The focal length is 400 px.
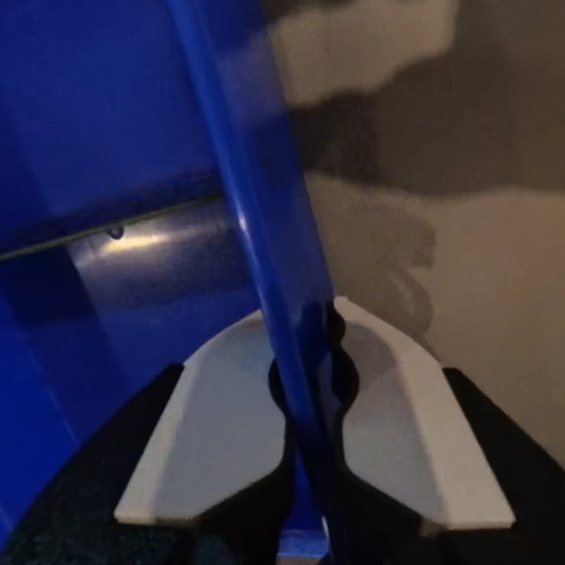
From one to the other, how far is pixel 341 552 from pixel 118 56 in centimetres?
19.8

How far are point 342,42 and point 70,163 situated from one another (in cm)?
13.0

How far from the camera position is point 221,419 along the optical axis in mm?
79

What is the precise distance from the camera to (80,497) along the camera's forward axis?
0.065 meters

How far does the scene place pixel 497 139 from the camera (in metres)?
0.147

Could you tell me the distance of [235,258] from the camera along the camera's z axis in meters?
0.186

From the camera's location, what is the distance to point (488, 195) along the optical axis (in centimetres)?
15.2

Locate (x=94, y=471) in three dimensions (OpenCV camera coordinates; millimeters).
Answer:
(-33, 34, 69)

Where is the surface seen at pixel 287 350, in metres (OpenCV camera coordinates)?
(0.001, 0.015, 0.085)

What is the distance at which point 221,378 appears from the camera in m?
0.091

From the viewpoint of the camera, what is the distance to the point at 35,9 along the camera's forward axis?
0.185m

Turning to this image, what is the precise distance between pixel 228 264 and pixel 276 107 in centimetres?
7.8

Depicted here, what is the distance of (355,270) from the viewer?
0.175 m

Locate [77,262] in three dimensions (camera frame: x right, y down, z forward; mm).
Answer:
(-102, -7, 212)

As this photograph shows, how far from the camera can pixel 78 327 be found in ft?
0.725
